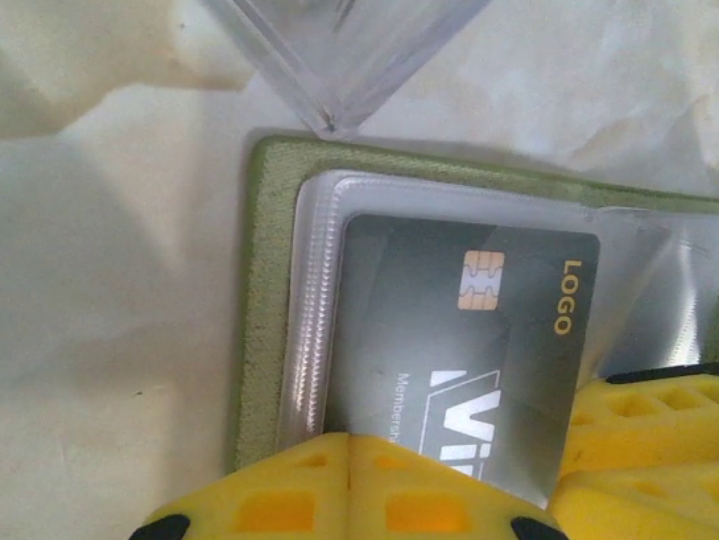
1. Is pixel 615,114 set back farther from the camera than pixel 15,306? (yes/no)
Yes
2. What distance is pixel 209,339 from the camera at? Tell me briefly.
Approximately 8.4 cm.
3. Pixel 231,481: more than 10 cm from the lens or not? (yes/no)
No
4. Report the depth value at pixel 595,460. Tell me briefly.
Looks like 11.4 cm.
5. Depth reading at pixel 94,242? Tell me briefly.
Roughly 7.1 cm.
6. From where this photo was taken, how far away is pixel 24,152? Tell me briefly.
That's 6.5 cm.
